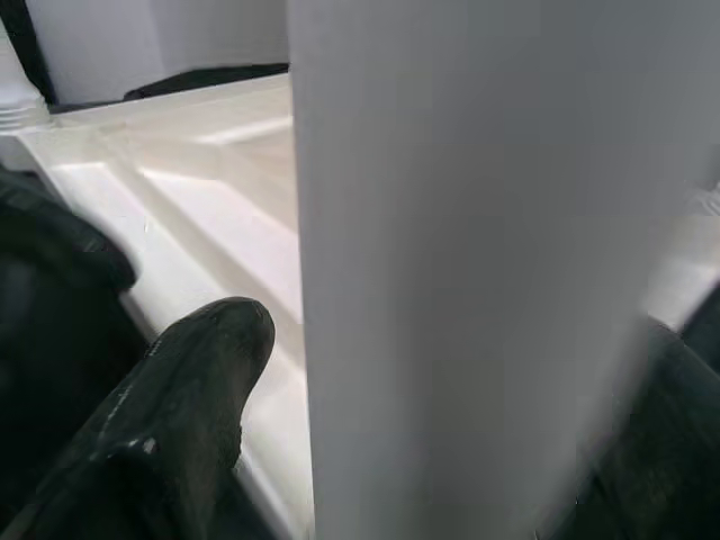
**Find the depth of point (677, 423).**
6.5 cm

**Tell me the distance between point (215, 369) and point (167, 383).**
1.0 cm

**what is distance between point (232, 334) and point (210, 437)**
1.9 cm

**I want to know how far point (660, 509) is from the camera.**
6.6 cm

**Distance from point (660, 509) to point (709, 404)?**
1.7 cm

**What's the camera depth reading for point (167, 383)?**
6.3 cm

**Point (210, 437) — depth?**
6.6 cm

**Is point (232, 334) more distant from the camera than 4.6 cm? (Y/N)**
Y

